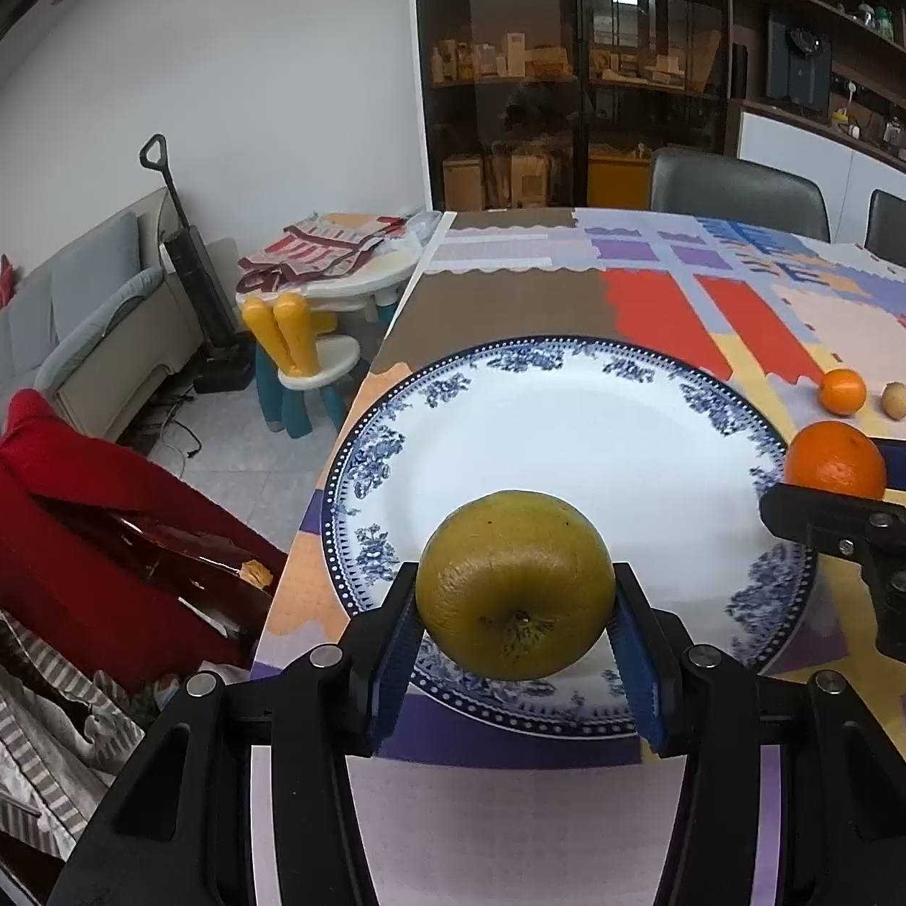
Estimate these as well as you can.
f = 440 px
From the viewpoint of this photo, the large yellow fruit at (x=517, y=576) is 87 millimeters away.
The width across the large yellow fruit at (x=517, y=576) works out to 44 millimeters.
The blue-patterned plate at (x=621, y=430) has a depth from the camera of 216 millimeters.
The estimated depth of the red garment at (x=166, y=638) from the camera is 246 millimeters.
